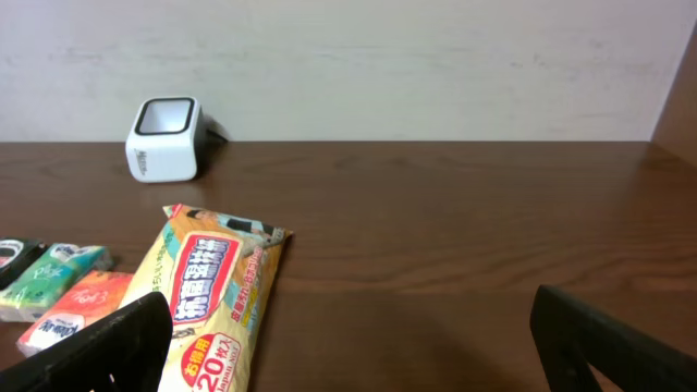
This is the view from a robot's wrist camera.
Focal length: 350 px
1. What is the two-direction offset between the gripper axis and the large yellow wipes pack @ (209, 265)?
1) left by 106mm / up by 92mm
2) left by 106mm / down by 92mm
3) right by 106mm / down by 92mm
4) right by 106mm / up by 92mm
2)
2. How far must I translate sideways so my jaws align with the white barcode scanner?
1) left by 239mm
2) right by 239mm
1)
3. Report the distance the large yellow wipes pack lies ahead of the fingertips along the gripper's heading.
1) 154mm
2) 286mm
1)
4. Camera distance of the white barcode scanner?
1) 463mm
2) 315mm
1)
